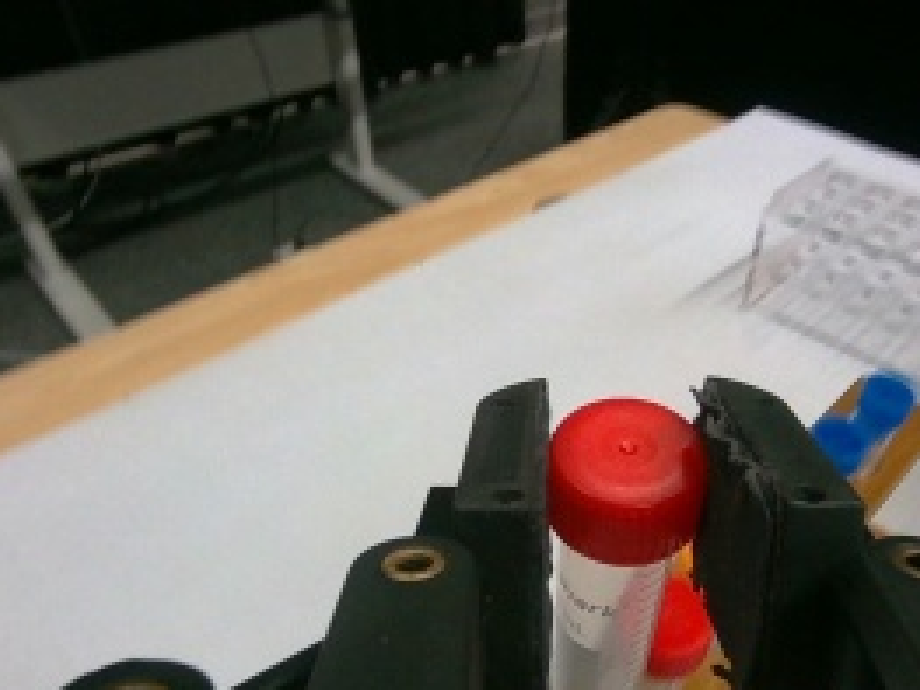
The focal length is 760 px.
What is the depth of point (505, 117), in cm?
228.3
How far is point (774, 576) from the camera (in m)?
0.073
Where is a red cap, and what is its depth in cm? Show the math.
Location: (627, 464)
Edge pixels: (627, 401), (627, 565)
Size in pixels = 565 - 401 = 164 px
Physical size ≈ 2.0 cm
Depth = focal length × physical size / size in pixels = 760 × 2.0 / 164 = 9.3 cm
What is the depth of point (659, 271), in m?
0.510
